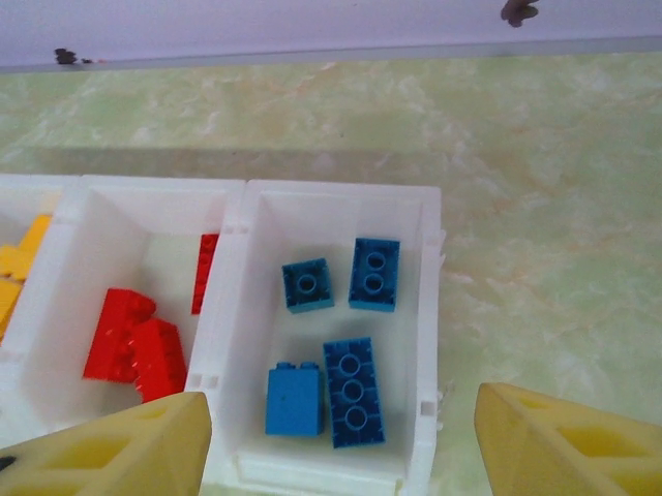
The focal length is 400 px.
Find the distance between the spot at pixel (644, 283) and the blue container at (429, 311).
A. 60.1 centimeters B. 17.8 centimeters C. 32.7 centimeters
B
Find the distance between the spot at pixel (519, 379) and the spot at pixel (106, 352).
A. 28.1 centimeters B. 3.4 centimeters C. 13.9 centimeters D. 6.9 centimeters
A
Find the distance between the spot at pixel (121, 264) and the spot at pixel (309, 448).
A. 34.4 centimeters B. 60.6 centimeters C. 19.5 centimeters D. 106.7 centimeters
C
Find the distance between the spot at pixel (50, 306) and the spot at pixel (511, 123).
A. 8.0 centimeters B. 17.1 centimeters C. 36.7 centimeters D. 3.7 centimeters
C
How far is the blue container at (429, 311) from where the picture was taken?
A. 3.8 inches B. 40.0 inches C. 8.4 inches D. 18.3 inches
C
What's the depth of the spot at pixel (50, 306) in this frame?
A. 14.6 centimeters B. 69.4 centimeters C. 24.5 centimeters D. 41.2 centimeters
C
